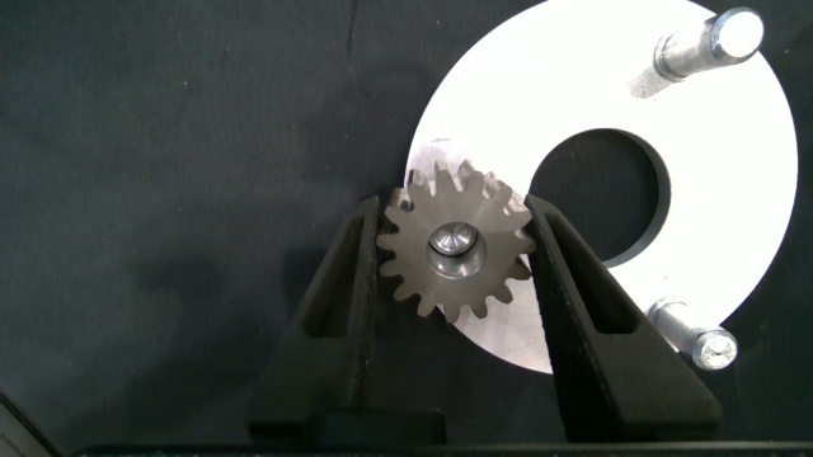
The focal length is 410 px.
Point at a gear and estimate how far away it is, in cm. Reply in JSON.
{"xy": [459, 243], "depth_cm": 11.8}
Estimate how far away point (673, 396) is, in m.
0.064
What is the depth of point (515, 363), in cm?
16.0
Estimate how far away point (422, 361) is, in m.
0.167
